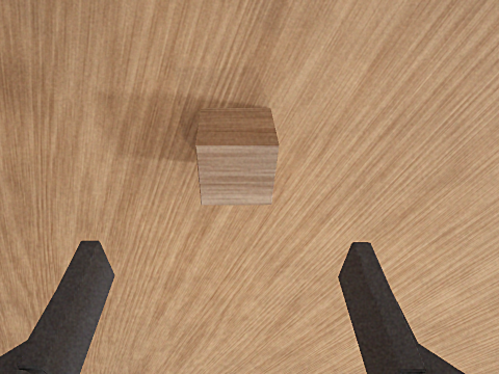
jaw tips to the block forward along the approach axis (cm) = 5.7
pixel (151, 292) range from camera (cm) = 31.0
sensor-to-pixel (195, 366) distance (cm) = 45.6
